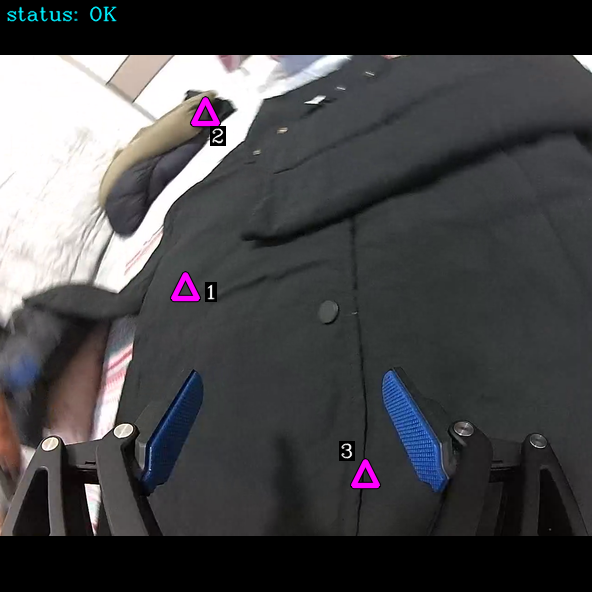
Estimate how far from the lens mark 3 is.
Along the camera's viewing axis, mark 3 is 10.4 cm out.
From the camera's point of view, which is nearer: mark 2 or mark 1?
Of mark 2 and mark 1, the camera is closer to mark 1.
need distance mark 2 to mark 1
Going straight from mark 2 to mark 1 covers 62.5 cm.
